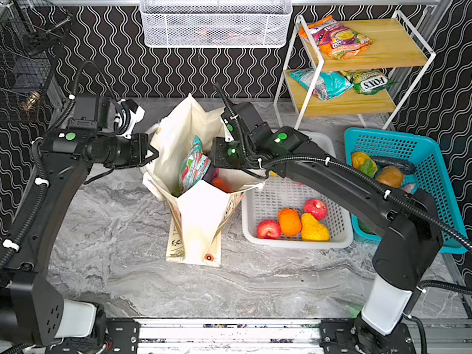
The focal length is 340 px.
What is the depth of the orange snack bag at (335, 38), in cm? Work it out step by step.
Physical size ~ 14.9 cm
Endpoints: (309, 24), (361, 52)
Size in pixels = sqrt((361 - 309)**2 + (52 - 24)**2) = 59 px
Depth = focal length * physical size / size in pixels = 340 * 14.9 / 59 = 85.9 cm
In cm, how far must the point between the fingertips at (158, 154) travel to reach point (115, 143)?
14.3
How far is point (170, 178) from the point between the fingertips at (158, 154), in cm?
15.0
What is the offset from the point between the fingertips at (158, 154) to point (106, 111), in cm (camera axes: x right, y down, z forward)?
-8.0, -9.0, -13.8
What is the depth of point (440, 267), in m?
0.86
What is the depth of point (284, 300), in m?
0.82
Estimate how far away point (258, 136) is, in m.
0.64
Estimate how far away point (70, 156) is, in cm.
52.6
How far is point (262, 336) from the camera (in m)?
0.78
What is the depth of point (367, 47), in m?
0.87
